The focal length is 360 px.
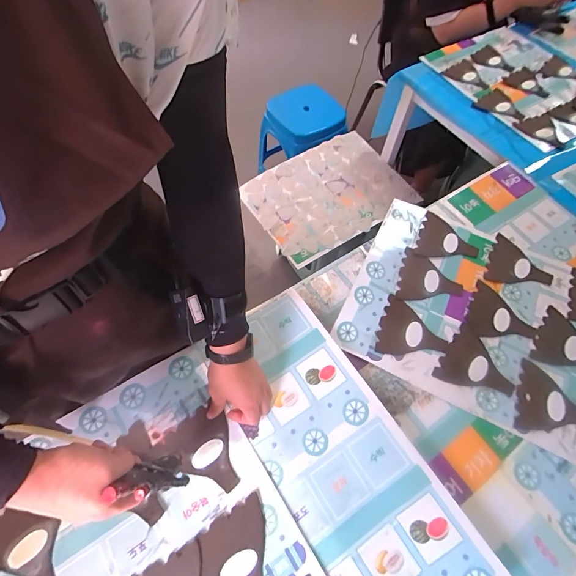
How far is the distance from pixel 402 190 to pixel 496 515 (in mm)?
1066

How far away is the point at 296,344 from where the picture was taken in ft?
2.060

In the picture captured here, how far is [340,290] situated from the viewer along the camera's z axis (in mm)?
695

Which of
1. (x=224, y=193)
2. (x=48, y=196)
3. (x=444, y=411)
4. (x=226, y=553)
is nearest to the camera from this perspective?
(x=48, y=196)

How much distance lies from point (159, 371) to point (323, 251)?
0.701 metres

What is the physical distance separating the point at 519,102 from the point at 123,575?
149.4 centimetres

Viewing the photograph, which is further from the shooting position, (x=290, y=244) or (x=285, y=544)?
(x=290, y=244)

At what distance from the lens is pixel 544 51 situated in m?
1.279

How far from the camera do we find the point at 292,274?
5.352 ft

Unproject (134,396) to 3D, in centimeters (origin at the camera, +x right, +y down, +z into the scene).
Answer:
(-24.4, 17.3, 56.7)

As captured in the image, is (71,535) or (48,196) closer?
(48,196)

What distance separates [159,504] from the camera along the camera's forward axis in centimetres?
49.6

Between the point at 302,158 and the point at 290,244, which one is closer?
the point at 290,244

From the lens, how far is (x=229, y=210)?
43.6 centimetres

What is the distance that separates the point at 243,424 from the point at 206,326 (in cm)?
19.4

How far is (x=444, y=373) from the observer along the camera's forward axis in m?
0.622

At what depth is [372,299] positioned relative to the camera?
0.693m

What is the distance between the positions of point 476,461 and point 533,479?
8.6cm

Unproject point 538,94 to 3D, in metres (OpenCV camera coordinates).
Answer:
(0.796, -0.615, 1.132)

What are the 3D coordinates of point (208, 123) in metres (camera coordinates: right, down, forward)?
(-0.083, -0.172, 0.373)

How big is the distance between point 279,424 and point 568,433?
0.458 m

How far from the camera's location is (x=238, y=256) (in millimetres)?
465

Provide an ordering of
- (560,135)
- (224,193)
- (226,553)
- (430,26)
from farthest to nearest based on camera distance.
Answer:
(430,26)
(560,135)
(226,553)
(224,193)
